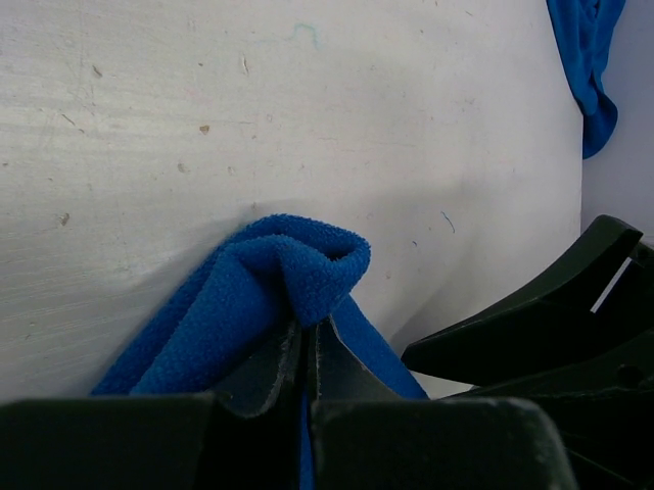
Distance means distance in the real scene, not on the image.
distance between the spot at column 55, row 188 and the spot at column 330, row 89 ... 11 cm
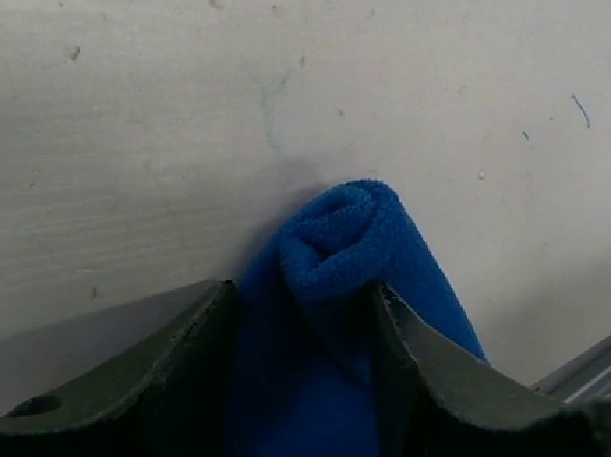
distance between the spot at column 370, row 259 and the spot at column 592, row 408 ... 11 cm
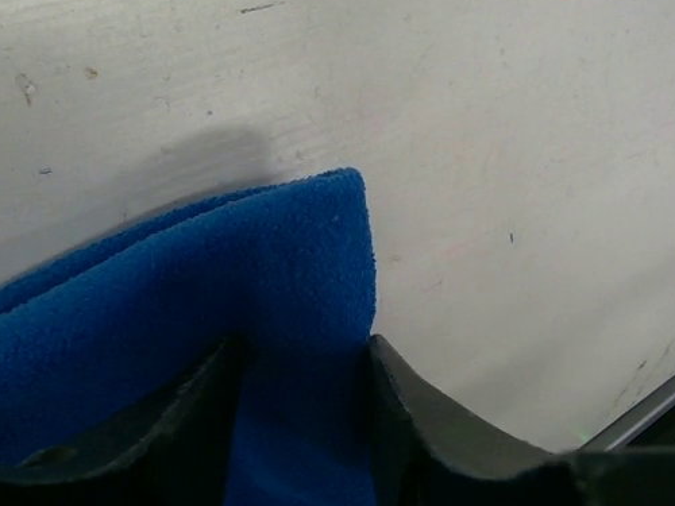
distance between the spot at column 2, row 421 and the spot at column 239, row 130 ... 10 cm
